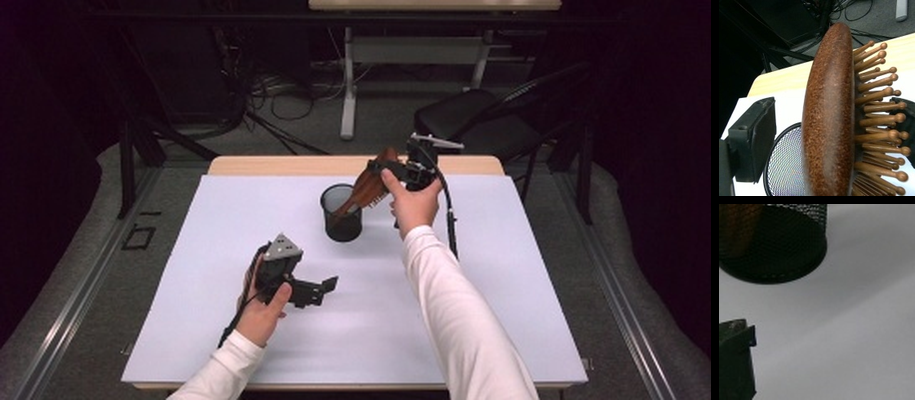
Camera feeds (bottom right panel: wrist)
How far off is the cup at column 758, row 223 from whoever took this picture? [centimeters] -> Around 19.8 centimeters.
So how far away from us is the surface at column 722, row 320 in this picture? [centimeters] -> Around 21.0 centimeters.
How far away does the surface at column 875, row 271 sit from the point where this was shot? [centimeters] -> Around 23.9 centimeters.
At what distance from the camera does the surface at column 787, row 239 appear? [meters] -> Around 0.211 meters.
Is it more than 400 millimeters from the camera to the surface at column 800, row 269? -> Nope.
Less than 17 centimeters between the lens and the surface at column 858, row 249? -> Nope.
